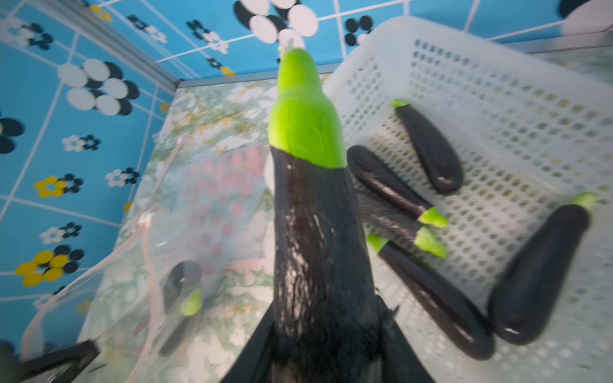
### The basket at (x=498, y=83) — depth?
0.22 meters

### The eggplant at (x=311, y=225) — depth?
0.07 meters

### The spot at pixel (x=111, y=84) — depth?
0.56 meters

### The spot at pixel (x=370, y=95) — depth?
0.33 meters

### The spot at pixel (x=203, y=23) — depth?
0.44 meters

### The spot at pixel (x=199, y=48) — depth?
0.50 meters

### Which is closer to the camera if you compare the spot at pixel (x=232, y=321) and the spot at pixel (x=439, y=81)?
the spot at pixel (x=439, y=81)

